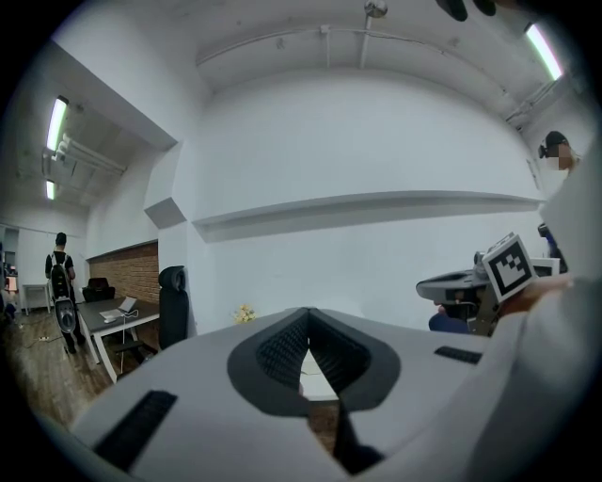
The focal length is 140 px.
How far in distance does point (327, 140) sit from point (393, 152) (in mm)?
441

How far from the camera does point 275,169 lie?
0.82 metres

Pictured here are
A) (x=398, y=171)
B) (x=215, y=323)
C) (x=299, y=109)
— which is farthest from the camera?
(x=215, y=323)

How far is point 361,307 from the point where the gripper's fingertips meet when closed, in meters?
0.91

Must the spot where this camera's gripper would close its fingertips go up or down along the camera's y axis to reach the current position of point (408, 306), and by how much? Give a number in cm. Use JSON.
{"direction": "down", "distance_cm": 40.7}

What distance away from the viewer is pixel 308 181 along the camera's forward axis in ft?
2.60

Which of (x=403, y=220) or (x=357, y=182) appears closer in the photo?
(x=357, y=182)

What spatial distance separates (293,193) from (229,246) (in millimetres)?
622

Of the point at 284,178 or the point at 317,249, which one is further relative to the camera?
the point at 317,249

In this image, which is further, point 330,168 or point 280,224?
point 280,224

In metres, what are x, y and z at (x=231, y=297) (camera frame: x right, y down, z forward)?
(-0.529, 0.426, 0.949)

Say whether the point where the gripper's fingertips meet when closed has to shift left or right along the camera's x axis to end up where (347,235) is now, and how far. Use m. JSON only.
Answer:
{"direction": "right", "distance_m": 0.283}

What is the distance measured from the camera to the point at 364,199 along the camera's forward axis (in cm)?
85.7

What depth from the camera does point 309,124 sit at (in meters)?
0.83

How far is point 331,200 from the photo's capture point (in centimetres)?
84.2

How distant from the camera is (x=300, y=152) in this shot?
817mm

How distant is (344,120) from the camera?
806 mm

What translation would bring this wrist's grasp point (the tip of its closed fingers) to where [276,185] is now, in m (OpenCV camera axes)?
(-0.170, -0.384, 0.704)

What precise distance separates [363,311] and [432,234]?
0.75 metres

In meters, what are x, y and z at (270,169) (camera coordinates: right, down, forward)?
(-0.206, -0.448, 0.829)

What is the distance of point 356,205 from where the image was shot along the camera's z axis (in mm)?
915

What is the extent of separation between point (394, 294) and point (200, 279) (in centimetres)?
137.7

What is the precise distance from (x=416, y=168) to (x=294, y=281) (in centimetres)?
109.5

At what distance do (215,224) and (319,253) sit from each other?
833 mm

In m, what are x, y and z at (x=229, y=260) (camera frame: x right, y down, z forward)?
(-0.550, 0.146, 0.979)

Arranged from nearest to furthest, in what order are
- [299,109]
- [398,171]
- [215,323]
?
[398,171] → [299,109] → [215,323]

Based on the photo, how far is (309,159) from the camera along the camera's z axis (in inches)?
31.70
